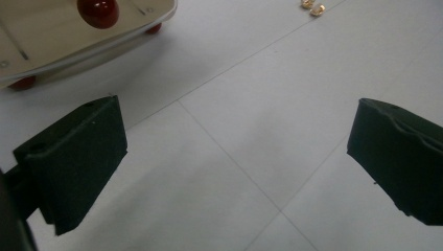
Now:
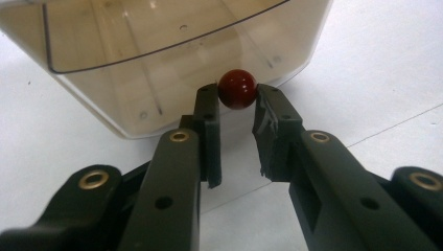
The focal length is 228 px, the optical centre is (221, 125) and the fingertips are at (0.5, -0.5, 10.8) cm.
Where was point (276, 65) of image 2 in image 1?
[148, 14]
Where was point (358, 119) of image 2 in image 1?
[226, 54]
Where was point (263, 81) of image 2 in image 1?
[136, 26]
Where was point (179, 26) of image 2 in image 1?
out of view
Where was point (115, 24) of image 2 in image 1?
out of view
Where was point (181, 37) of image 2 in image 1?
out of view
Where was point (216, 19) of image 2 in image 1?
out of view
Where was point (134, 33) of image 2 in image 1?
out of view
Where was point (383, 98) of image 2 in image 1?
[242, 38]
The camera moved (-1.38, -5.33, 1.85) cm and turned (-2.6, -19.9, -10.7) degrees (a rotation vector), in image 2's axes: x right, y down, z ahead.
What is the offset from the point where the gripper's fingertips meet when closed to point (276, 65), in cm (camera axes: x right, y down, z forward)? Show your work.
Match in image 1: (148, 14)
Lens distortion: small
Corrected for the turn = (148, 14) rotated by (2.6, 19.9, 10.7) degrees = (251, 1)
Parallax in y = 1 - 65 = -64 px
Pixels from centre = 1 - 125 = -124 px
Depth = (focal length * move down - pixels from centre * move ahead) / parallax = (228 * (-5.33) - (-124) * 1.85) / (-64) = (-1215.24 - (-229.4)) / (-64) = -985.84 / (-64) = 15.4 cm
Right of the camera = (x - centre x) * depth / focal length = (276 - 221) * 15.4 / 228 = 3.7 cm
Down from the camera = (y - centre y) * depth / focal length = (65 - 125) * 15.4 / 228 = -4.1 cm
Offset = (right, down, depth) - fingertips = (3.7, -4.1, 15.4) - (0.5, -0.5, 10.8) = (3.2, -3.6, 4.6) cm
Between the fingers? no
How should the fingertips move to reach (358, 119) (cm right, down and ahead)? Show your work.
Match in image 1: (226, 54)
Lens distortion: small
Corrected for the turn = (226, 54) rotated by (2.6, 19.9, 10.7) degrees = (326, 46)
Parallax in y = 46 - 119 = -73 px
Pixels from centre = 46 - 125 = -79 px
Depth = (focal length * move down - pixels from centre * move ahead) / parallax = (228 * (-5.33) - (-79) * 1.85) / (-73) = (-1215.24 - (-146.15)) / (-73) = -1069.09 / (-73) = 14.6 cm
Right of the camera = (x - centre x) * depth / focal length = (358 - 221) * 14.6 / 228 = 8.8 cm
Down from the camera = (y - centre y) * depth / focal length = (119 - 125) * 14.6 / 228 = -0.4 cm
Offset = (right, down, depth) - fingertips = (8.8, -0.4, 14.6) - (0.5, -0.5, 10.8) = (8.3, 0.1, 3.8) cm
Between the fingers? no
